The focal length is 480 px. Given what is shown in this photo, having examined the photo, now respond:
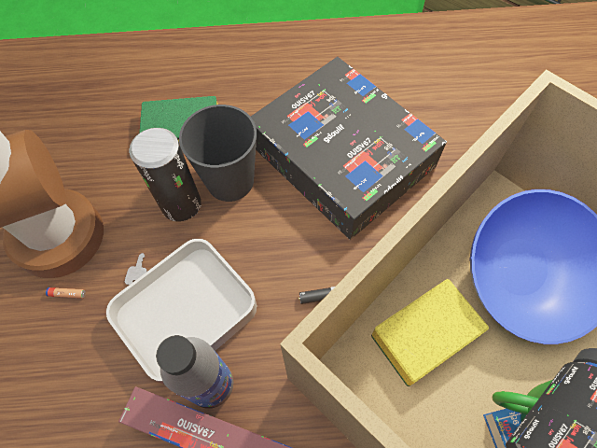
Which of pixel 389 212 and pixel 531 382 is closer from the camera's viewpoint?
pixel 531 382

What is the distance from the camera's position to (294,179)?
627 millimetres

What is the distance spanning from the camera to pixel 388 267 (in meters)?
0.478

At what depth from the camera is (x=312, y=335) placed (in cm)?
39.5

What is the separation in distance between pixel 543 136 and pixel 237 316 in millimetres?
413

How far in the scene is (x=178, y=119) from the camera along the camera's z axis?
2.178ft

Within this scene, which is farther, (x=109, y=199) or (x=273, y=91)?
(x=273, y=91)

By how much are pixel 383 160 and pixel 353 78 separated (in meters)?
0.137

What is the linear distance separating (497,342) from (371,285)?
18.8cm

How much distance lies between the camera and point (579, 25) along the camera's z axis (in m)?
0.773

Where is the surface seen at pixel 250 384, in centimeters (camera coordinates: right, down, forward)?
(-5.3, 17.8, 53.2)

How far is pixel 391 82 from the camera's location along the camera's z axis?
72.6 centimetres

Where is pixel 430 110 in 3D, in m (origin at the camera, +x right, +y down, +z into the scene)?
(0.193, -0.166, 0.700)

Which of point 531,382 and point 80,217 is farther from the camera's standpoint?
point 80,217

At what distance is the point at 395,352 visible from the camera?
50.8 cm

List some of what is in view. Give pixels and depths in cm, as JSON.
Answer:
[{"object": "box", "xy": [345, 145], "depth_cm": 60.3}, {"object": "can", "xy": [166, 173], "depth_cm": 52.2}, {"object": "bottle", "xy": [194, 371], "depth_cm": 40.3}, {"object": "sponge", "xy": [428, 331], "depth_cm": 51.7}]

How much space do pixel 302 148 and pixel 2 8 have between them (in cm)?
210.8

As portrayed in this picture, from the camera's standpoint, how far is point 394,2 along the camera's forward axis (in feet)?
6.683
